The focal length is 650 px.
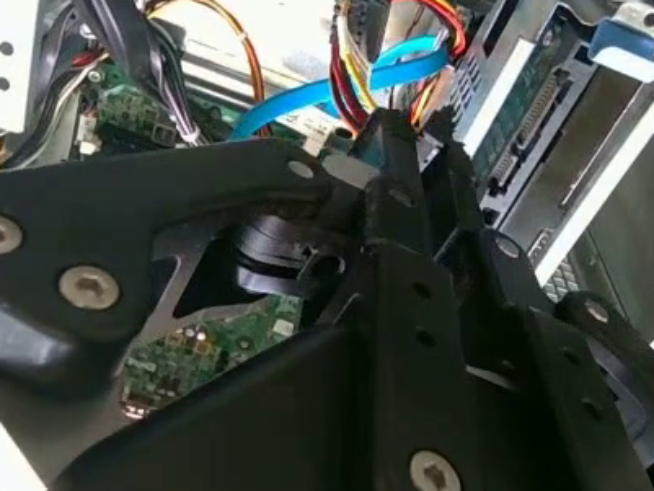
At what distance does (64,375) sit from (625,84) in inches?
5.89

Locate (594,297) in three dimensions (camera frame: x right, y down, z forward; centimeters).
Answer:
(5.1, 1.0, 12.2)

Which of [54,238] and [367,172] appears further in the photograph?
[367,172]

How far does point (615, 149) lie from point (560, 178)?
0.017 meters

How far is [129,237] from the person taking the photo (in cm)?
8.1

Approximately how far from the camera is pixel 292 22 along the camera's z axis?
0.312 metres

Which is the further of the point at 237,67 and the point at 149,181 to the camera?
the point at 237,67

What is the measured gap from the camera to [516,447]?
0.082m

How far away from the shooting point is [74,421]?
0.068m

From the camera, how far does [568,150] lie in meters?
0.174

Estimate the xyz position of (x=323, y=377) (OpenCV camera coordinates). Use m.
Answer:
(0.000, 0.016, 0.079)

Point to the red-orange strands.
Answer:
(449, 10)

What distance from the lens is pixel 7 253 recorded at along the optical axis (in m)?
0.071

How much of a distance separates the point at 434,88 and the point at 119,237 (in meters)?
0.186

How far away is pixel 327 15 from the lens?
30.8cm

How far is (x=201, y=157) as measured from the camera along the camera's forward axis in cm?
10.3

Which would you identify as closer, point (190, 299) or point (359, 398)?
point (359, 398)

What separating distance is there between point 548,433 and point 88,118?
0.306m
